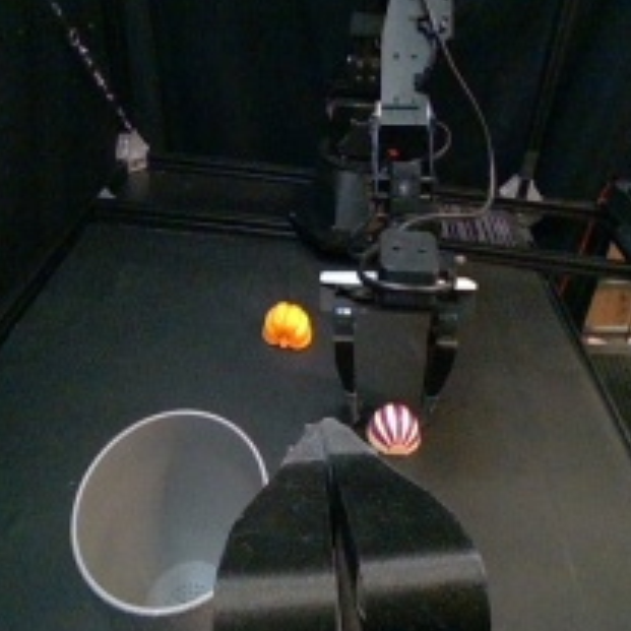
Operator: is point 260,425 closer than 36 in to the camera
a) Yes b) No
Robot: a)
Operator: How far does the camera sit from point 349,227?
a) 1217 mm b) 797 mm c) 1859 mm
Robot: b)
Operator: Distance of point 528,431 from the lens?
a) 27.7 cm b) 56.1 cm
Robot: b)
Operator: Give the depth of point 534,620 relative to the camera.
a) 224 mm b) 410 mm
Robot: b)
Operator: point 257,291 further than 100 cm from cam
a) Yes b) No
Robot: b)
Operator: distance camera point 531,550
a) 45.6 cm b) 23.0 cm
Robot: a)
